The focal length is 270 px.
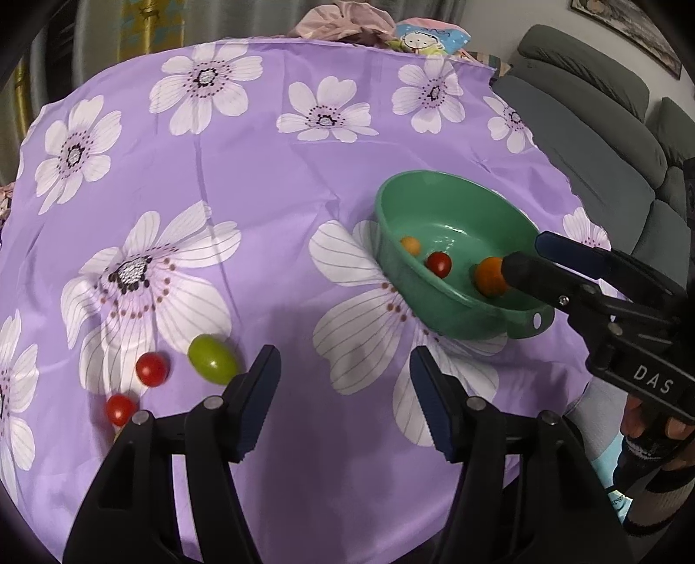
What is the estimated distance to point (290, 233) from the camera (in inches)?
10.28

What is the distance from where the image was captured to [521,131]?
22.12 inches

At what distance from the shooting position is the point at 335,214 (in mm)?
288

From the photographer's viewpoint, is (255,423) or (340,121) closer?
(255,423)

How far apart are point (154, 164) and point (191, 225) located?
0.728 ft

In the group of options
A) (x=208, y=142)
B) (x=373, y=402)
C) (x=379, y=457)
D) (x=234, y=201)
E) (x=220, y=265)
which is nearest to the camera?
(x=379, y=457)

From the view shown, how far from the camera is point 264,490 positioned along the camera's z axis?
137 millimetres

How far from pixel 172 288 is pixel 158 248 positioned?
0.06 m

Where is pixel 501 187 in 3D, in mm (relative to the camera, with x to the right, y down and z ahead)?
(373, -236, 545)

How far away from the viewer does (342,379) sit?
20.0 cm

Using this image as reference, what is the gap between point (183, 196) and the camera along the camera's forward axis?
0.30 metres

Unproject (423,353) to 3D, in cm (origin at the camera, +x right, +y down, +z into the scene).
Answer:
(3.1, 2.9, 10.6)

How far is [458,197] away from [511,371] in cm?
21.9

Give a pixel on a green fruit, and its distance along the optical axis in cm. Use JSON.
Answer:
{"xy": [213, 359], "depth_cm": 16.7}

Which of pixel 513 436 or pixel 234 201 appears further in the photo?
pixel 234 201

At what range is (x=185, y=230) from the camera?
264mm

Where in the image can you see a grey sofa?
[608,130]

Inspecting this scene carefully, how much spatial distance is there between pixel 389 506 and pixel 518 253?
0.586 ft

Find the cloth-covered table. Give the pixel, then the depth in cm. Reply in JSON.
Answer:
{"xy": [261, 174], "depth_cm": 35.4}

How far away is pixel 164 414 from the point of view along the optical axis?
153 mm
